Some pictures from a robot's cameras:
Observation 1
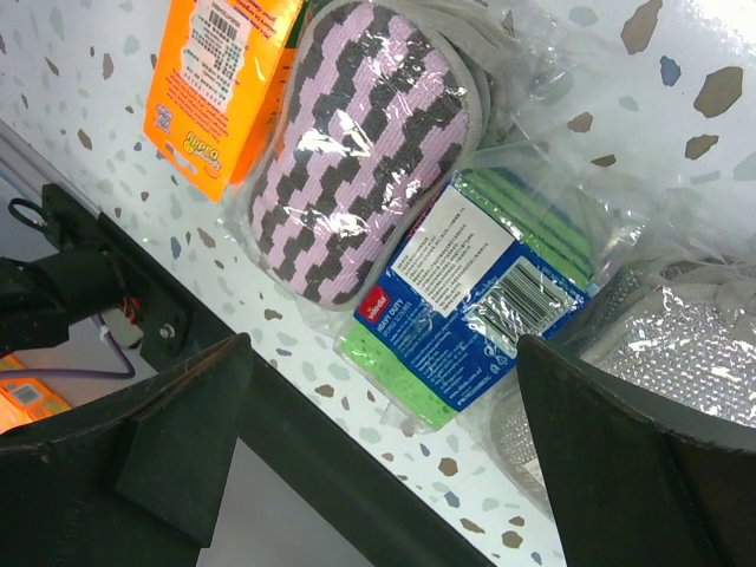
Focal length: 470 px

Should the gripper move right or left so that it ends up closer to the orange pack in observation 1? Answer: left
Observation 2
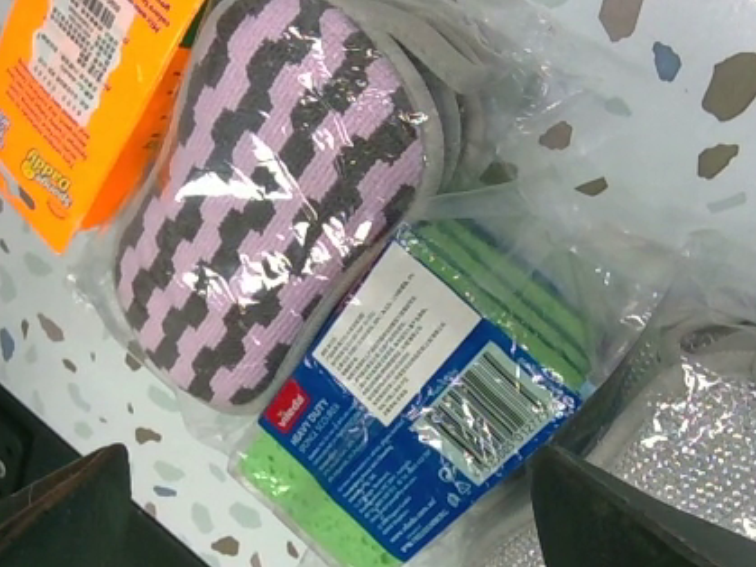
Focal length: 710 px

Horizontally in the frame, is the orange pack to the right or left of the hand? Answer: left
